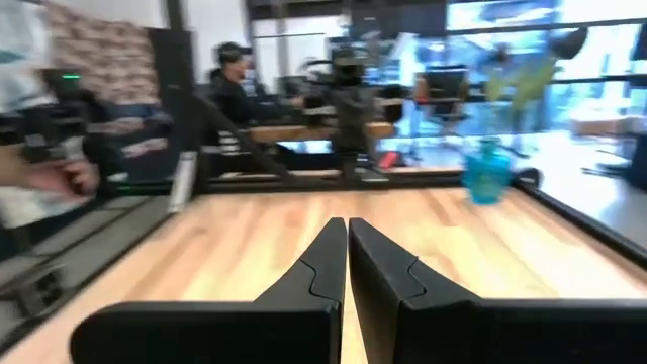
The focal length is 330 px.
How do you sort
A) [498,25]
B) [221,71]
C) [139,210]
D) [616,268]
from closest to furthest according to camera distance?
[616,268] → [139,210] → [221,71] → [498,25]

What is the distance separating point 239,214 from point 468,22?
4325 millimetres

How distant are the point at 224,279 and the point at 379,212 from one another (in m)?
0.31

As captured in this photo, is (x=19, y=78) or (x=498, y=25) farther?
(x=498, y=25)

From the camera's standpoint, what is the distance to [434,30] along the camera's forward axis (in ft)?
13.14

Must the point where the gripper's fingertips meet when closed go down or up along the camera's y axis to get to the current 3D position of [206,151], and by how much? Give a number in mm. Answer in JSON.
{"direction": "up", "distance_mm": 88}

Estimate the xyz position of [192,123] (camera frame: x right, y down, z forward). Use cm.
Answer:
(-29.7, -12.9, 75.4)

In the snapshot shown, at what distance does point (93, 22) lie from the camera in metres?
2.83

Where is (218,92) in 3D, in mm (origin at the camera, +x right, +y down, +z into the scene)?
(-613, -523, 1957)

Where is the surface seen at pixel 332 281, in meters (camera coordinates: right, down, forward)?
(0.002, 0.020, 0.065)

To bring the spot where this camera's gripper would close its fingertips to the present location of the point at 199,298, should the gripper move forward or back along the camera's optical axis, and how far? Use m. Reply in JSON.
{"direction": "forward", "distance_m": 0.290}

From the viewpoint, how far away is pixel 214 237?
0.56m

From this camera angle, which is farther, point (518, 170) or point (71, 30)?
point (71, 30)

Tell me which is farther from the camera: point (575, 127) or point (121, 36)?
point (575, 127)

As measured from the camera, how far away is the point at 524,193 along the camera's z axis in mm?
678

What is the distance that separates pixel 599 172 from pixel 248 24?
4.20 m

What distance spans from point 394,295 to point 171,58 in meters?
0.79

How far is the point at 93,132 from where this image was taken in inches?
31.00

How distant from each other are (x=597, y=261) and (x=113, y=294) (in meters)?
0.63

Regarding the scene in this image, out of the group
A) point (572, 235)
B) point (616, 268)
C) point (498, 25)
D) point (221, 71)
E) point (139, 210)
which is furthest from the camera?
point (498, 25)

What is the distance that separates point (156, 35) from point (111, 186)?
3.53 m

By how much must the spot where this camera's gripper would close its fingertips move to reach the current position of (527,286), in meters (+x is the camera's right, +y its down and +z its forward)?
(0.234, 0.108, 0.277)

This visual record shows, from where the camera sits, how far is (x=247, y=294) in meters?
0.40

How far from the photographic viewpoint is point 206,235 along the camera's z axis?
1.871 feet

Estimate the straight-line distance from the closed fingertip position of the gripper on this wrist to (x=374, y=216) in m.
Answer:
0.51

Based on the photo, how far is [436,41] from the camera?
4.03 m

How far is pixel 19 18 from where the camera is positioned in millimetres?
2223
